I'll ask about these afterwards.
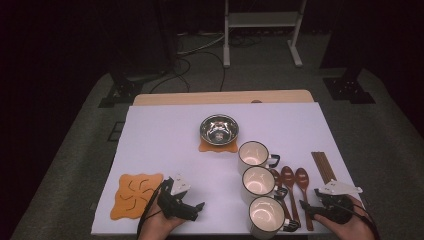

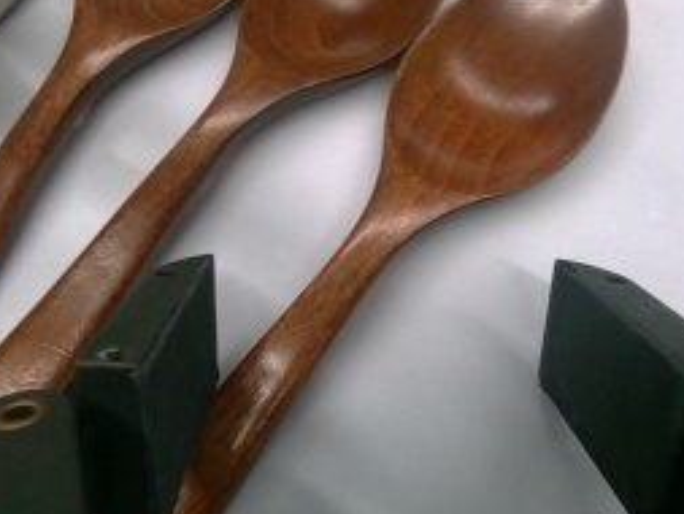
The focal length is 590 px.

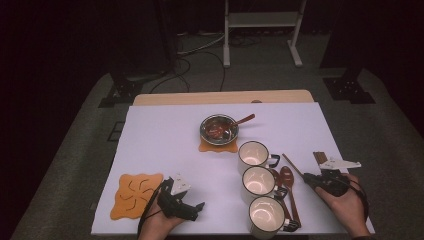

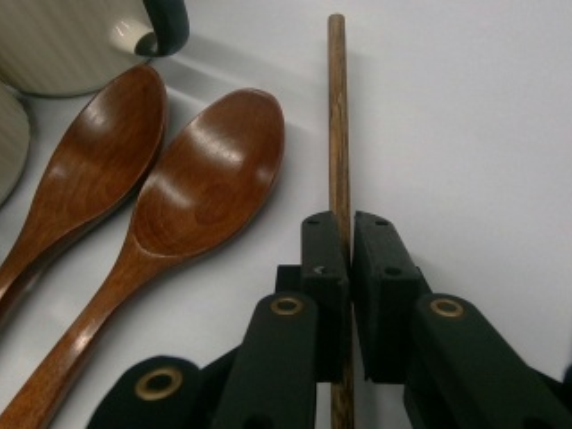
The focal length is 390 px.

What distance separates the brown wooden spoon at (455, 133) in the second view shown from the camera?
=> 120mm.
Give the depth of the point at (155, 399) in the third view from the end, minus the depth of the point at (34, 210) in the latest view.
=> -69mm.
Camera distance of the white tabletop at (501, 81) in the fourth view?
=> 152mm.
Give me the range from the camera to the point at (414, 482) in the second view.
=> 101mm.
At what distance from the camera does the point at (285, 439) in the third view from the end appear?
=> 103mm.
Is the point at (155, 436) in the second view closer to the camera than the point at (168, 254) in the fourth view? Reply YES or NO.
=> YES.
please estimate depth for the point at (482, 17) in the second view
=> 126mm.
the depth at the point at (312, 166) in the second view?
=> 127mm.
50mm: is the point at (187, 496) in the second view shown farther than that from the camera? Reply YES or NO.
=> YES.
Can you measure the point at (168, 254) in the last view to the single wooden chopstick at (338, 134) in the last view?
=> 65mm.
